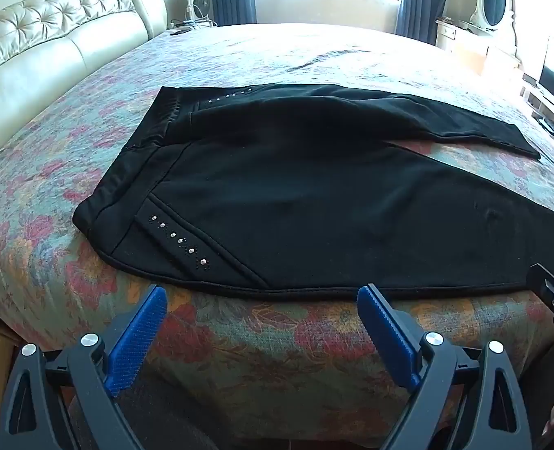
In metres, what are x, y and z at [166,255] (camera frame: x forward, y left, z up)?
(0.201, 0.096, -0.027)

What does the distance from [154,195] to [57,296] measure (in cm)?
16.1

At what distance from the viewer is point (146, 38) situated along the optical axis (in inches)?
41.94

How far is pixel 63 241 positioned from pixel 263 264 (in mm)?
240

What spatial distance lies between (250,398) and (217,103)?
404mm

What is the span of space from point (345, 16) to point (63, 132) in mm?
3162

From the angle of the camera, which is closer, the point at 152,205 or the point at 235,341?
the point at 235,341

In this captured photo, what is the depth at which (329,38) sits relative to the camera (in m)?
0.82

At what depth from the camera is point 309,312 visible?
17.1 cm

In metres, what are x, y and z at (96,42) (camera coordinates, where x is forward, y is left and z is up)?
(0.752, 0.903, 0.934)

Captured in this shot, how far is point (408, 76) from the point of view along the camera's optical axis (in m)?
0.54

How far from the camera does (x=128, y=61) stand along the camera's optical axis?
0.75 metres

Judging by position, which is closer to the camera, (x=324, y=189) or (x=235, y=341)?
(x=235, y=341)

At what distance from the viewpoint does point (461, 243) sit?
206mm

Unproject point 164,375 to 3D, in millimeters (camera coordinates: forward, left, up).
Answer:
(154, 86, -119)

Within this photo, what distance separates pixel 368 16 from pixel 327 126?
3139 mm

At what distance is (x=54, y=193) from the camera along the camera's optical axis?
0.864 feet

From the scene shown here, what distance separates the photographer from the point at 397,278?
0.615ft

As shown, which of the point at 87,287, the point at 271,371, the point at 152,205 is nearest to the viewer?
the point at 271,371

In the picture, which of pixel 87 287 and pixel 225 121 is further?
pixel 225 121

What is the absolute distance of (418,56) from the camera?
742mm

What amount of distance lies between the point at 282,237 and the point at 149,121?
32.0 cm

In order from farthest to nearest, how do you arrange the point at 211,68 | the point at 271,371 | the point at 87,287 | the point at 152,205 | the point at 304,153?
the point at 211,68, the point at 304,153, the point at 152,205, the point at 87,287, the point at 271,371
